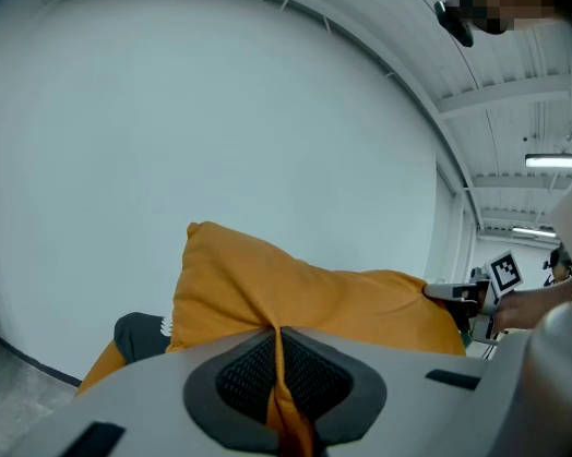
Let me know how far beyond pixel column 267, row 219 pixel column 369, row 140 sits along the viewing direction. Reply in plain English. From the viewpoint, pixel column 369, row 140 is farther than pixel column 267, row 219 by approximately 26.3 cm.
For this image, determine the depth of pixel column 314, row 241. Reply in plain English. The camera is separated from pixel column 314, row 241 by 77.8 cm.
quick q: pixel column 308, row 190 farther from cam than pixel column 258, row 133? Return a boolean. true
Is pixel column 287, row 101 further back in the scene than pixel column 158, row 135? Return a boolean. true
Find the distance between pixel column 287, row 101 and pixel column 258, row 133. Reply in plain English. Pixel column 287, row 101 and pixel column 258, row 133 sit about 25.1 cm from each other.
